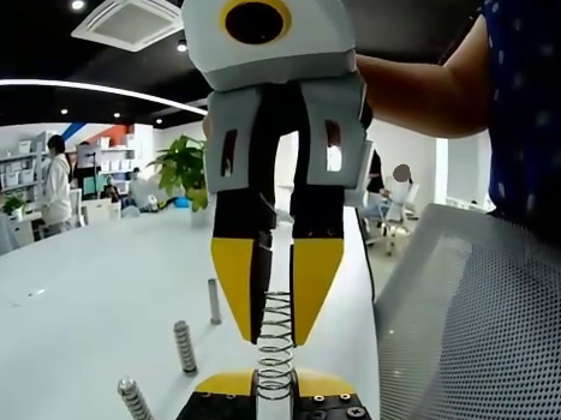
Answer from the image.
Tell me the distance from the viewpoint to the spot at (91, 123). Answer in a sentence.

It's 436.0 cm away.

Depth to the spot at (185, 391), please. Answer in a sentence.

The camera is 17.1 cm from the spot at (185, 391).

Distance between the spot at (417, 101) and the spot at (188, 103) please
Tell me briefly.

roughly 621.7 cm

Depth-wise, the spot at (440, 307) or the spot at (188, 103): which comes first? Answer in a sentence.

The spot at (440, 307) is in front.

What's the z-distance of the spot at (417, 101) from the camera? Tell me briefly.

About 23.2 cm from the camera.

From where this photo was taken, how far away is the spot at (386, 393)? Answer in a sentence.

I'd say 17.0 cm.

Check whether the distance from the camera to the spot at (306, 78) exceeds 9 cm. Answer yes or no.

yes

